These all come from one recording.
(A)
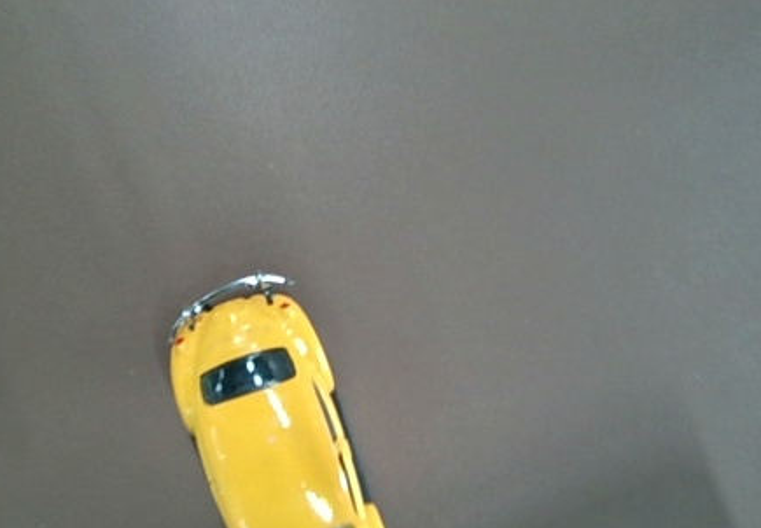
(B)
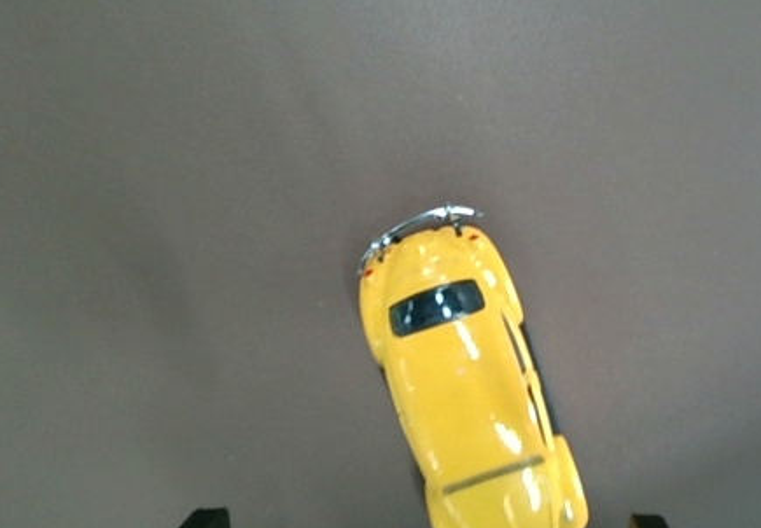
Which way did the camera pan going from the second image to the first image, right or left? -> right
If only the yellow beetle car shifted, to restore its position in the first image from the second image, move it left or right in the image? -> left
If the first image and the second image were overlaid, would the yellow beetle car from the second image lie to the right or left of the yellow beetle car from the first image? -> right
